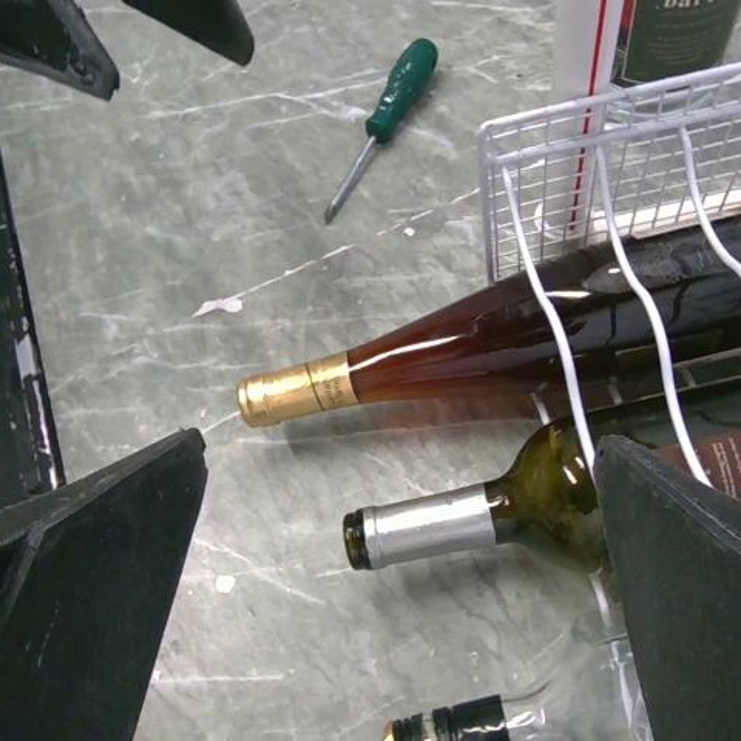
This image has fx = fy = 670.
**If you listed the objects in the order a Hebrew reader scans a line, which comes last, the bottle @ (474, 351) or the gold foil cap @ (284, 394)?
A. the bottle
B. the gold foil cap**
B

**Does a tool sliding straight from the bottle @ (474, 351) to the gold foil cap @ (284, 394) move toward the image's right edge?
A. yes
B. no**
B

